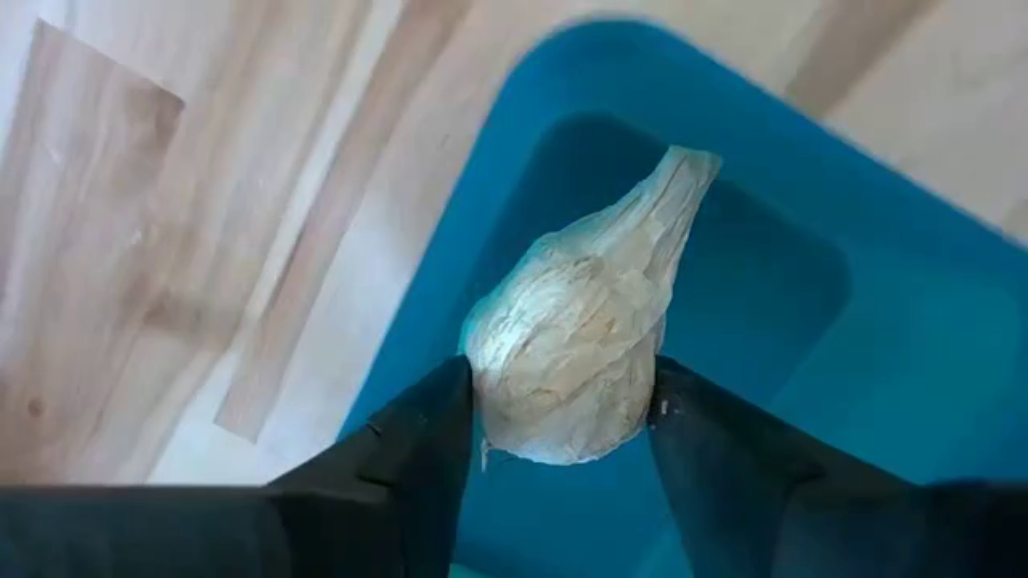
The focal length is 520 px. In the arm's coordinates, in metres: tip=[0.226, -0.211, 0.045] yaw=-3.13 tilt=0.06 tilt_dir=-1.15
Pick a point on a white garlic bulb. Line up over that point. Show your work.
White garlic bulb: pixel (582, 321)
Spot straight below the gripper: (565, 384)
Error right in the picture ≈ 0.002 m
Error up in the picture ≈ 0.017 m
Picture right, in the arm's axes = (cos(yaw), sin(yaw)) = (cos(-3.13), sin(-3.13)) = (-1.000, -0.012)
Picture up, in the arm's axes = (-sin(yaw), cos(yaw)) = (0.012, -1.000)
Move = error right · picture right + error up · picture up = 0.002 · (-1.000, -0.012) + 0.017 · (0.012, -1.000) = (-0.002, -0.017) m
Target = tip + move = (0.226, -0.211) + (-0.002, -0.017) = (0.224, -0.228) m
Distance to move = √((-0.002)² + (-0.017)²) = 0.017 m
Lined up before moving (within 0.02 m)? 0.017 < 0.02, so yes
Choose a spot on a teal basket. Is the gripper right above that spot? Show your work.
Teal basket: pixel (836, 370)
Spot straight below the gripper: (565, 384)
Error right in the picture ≈ 0.090 m
Error up in the picture ≈ -0.021 m (measured in the arm's xy plane; from this camera angle, the point appears above the landing spot)
Picture right, in the arm's axes = (cos(yaw), sin(yaw)) = (cos(-3.13), sin(-3.13)) = (-1.000, -0.012)
Picture up, in the arm's axes = (-sin(yaw), cos(yaw)) = (0.012, -1.000)
Move = error right · picture right + error up · picture up = 0.090 · (-1.000, -0.012) + (-0.021) · (0.012, -1.000) = (-0.090, 0.020) m
Target = tip + move = (0.226, -0.211) + (-0.090, 0.020) = (0.136, -0.191) m
Distance to move = √((-0.090)² + 0.020²) = 0.092 m
Lined up (within 0.02 m)? 0.092 ≥ 0.02, so no
